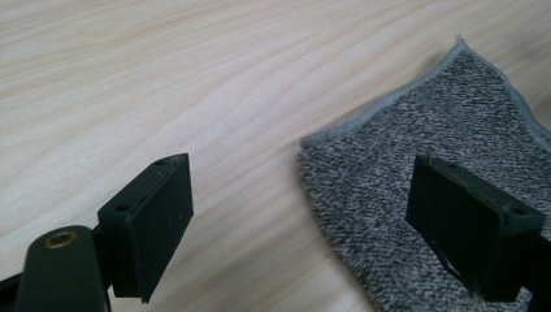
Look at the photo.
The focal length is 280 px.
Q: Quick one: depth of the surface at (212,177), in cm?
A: Roughly 12.7 cm.
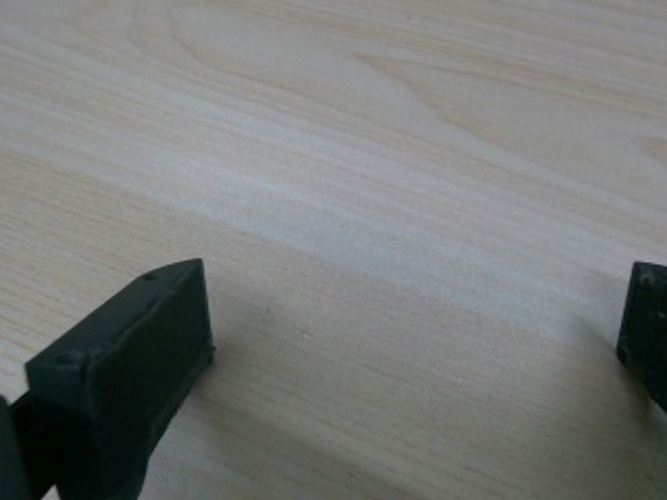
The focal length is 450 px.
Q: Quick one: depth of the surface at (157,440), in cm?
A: Roughly 7.1 cm.
